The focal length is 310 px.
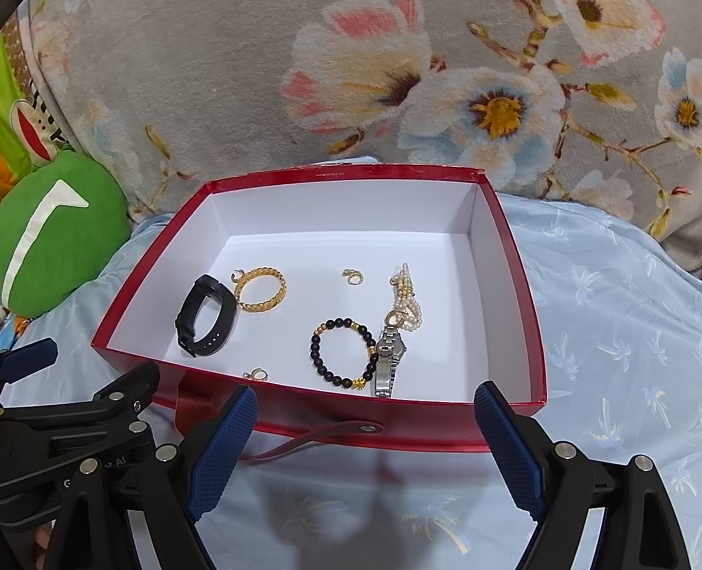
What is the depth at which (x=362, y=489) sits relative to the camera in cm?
18.0

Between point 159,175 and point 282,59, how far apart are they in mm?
289

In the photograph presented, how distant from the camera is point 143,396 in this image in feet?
0.366

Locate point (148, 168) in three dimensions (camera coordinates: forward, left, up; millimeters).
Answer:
(412, 340, 200)

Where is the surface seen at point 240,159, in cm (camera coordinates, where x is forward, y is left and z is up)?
(40.8, 16.3, 18.6)

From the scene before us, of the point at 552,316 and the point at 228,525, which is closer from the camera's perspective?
the point at 228,525

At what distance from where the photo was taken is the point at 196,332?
0.293 metres

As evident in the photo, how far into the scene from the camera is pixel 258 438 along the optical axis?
8.39 inches

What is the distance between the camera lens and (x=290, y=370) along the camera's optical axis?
0.835ft

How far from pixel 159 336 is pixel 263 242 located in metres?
0.175

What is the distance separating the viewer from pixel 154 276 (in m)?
0.267

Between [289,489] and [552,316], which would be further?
[552,316]

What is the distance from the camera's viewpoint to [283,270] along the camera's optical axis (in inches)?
13.43

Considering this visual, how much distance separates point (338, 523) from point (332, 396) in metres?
0.107

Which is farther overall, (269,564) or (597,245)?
(597,245)

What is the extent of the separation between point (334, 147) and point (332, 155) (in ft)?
0.044

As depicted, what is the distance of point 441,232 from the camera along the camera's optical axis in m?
0.350
